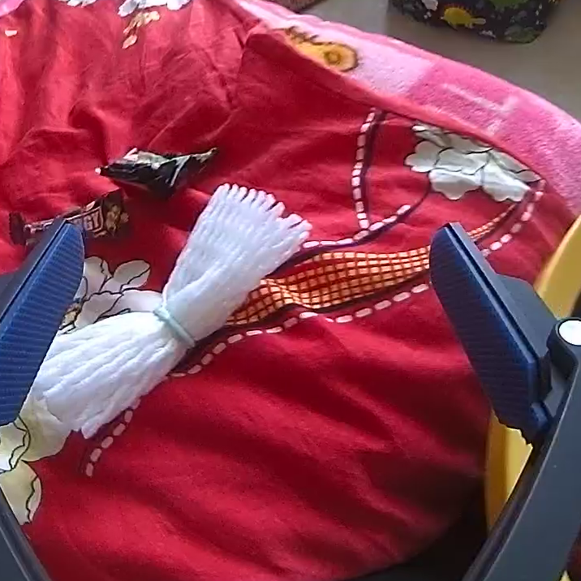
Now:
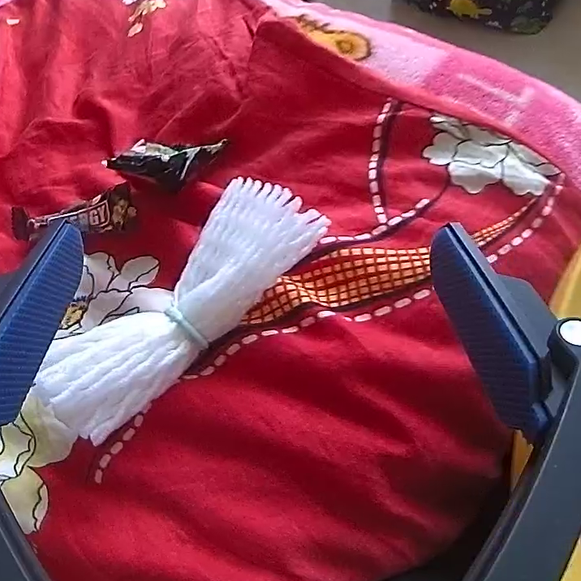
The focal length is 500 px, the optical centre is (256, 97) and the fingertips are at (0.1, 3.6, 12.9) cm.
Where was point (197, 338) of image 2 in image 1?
[184, 337]
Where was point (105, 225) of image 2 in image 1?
[98, 231]
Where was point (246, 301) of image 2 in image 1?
[231, 302]
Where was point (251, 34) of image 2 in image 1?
[241, 46]
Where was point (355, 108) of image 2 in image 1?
[340, 117]
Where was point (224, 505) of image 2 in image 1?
[209, 498]
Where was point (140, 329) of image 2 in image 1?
[130, 327]
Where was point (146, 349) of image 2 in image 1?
[135, 346]
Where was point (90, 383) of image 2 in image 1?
[81, 378]
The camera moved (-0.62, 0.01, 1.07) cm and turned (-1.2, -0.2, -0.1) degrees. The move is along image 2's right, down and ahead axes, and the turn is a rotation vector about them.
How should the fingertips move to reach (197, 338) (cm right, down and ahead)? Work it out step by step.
Same point in image 1: (184, 337)
Lens distortion: too large to triangulate
Depth by eye ~ 18.7 cm
Right of the camera ~ -2.4 cm
Down from the camera ~ 9.9 cm
Offset = (right, down, depth) - fingertips = (-2.4, 9.9, 18.7) - (0.1, 3.6, 12.9) = (-2.5, 6.3, 5.8) cm
Would the fingertips close on that exact spot? no
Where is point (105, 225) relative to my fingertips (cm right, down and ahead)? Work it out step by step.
Same point in image 1: (98, 231)
Lens distortion: too large to triangulate
Depth by eye ~ 27.2 cm
Right of the camera ~ -8.7 cm
Down from the camera ~ 7.4 cm
Offset = (right, down, depth) - fingertips = (-8.7, 7.4, 27.2) - (0.1, 3.6, 12.9) = (-8.8, 3.8, 14.3) cm
Would the fingertips close on that exact spot? no
